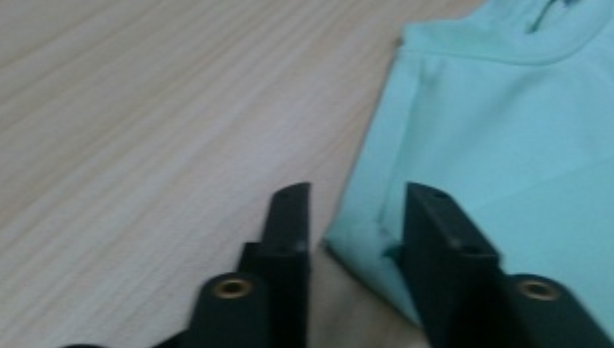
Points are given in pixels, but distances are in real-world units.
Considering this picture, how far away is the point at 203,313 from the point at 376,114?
9.4 centimetres

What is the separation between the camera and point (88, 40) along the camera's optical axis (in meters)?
0.16

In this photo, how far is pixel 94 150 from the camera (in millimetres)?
131

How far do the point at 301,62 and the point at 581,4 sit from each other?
0.12m

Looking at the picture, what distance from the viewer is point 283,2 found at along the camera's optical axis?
173 mm

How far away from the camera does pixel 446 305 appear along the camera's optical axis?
0.07 m

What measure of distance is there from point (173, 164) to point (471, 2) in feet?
0.44

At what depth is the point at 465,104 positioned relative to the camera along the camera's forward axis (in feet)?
0.44

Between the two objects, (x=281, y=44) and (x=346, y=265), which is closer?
(x=346, y=265)

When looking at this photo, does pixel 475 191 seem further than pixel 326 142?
No

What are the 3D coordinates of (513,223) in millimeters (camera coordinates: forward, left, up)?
(103, -50, -12)

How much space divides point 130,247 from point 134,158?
0.03 meters

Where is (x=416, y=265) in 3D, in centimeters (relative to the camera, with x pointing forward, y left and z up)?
(8.6, -2.2, -1.9)

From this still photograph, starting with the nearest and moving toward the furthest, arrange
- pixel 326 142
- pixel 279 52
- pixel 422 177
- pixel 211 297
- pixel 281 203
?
pixel 211 297, pixel 281 203, pixel 422 177, pixel 326 142, pixel 279 52

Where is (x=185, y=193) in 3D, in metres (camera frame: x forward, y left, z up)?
(0.123, 0.034, -0.006)

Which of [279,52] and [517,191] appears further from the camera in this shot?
[279,52]

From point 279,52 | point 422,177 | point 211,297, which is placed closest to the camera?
point 211,297

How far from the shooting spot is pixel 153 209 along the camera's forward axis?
0.12 m

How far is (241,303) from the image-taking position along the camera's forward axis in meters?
0.06

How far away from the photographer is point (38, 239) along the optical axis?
0.375 ft

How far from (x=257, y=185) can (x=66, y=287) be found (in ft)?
0.18

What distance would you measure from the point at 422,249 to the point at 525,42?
0.11 metres

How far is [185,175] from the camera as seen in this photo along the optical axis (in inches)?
4.97
